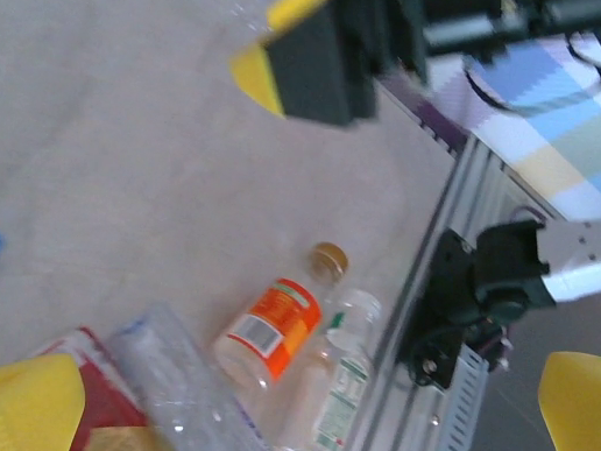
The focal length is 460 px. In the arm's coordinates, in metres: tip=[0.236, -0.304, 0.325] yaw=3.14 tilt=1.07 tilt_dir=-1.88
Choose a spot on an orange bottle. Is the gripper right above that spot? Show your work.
Orange bottle: at (273, 326)
Going straight down, the gripper lands at: (114, 444)
Offset right in the picture ≈ 0.104 m
Offset up in the picture ≈ 0.086 m
Picture right, in the arm's axes = (cos(yaw), sin(yaw)) = (cos(3.14), sin(3.14)) = (-1.000, 0.002)
Picture up, in the arm's axes = (-sin(yaw), cos(yaw)) = (-0.002, -1.000)
Move = offset right × picture right + offset up × picture up = 0.104 × (-1.000, 0.002) + 0.086 × (-0.002, -1.000) = (-0.104, -0.086) m
New position = tip + move = (0.236, -0.304) + (-0.104, -0.086) = (0.132, -0.390) m
Length of the move = √((-0.104)² + (-0.086)²) = 0.135 m
Lined up (within 0.02 m)? 0.135 ≥ 0.02, so no
